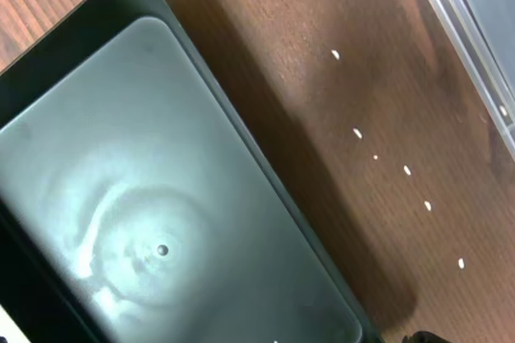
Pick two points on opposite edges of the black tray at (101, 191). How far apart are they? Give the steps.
Real size: about 18.6 cm
Opposite edges: (24, 331), (272, 172)
Size in pixels = sqrt((272 - 24)^2 + (331 - 172)^2) = 295 px
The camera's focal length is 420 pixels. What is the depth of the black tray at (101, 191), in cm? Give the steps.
Depth = focal length * real size / size in pixels = 420 * 18.6 / 295 = 26.5 cm
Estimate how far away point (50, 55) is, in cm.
22.6
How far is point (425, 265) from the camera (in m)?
0.26
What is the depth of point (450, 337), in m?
0.27
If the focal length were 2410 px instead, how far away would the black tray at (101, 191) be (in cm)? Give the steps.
Depth = focal length * real size / size in pixels = 2410 * 18.6 / 295 = 152.0 cm
